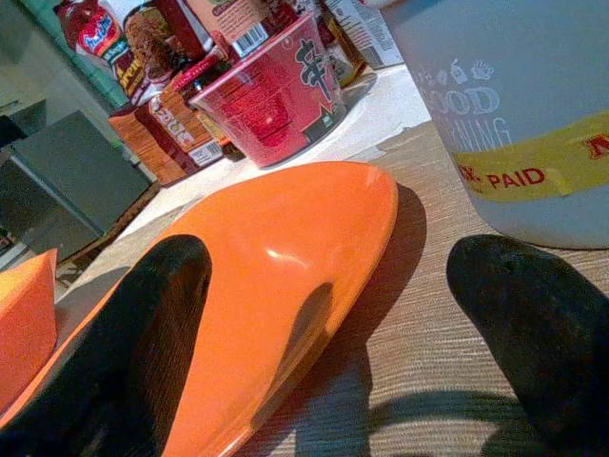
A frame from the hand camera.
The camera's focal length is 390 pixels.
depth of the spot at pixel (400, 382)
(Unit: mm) 104
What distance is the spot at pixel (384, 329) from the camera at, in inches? 4.8
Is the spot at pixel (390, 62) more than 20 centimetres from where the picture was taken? yep
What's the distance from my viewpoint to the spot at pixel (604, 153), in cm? 8.0
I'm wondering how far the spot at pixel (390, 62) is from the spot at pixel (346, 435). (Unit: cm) 34.4
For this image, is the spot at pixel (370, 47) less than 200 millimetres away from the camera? nope
